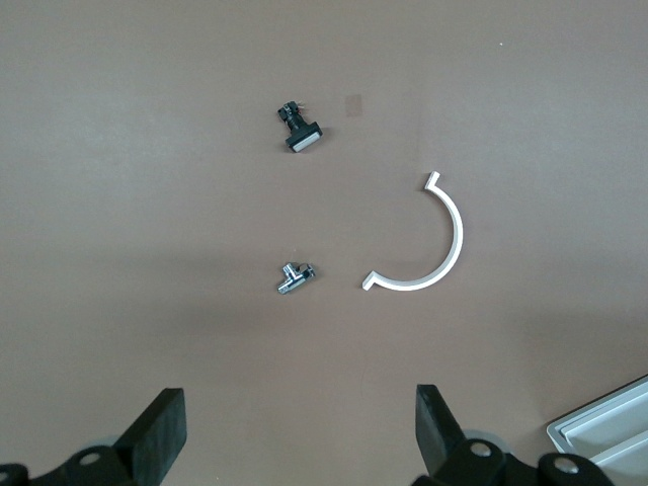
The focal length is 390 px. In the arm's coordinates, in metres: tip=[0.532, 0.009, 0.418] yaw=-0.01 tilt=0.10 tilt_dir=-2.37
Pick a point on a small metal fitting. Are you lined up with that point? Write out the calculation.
Small metal fitting: pixel (296, 277)
Going straight down, the gripper lands at: (340, 244)
Error right in the picture ≈ -0.064 m
Error up in the picture ≈ -0.046 m
Picture right, in the arm's axes = (cos(yaw), sin(yaw)) = (cos(-0.01), sin(-0.01)) = (1.000, -0.010)
Picture up, in the arm's axes = (-sin(yaw), cos(yaw)) = (0.010, 1.000)
Move = error right × picture right + error up × picture up = -0.064 × (1.000, -0.010) + (-0.046) × (0.010, 1.000) = (-0.064, -0.045) m
Goal = tip + move = (0.532, 0.009) + (-0.064, -0.045) = (0.468, -0.036) m
Length of the move = √((-0.064)² + (-0.045)²) = 0.078 m
Lined up (within 0.02 m)? 0.078 ≥ 0.02, so no
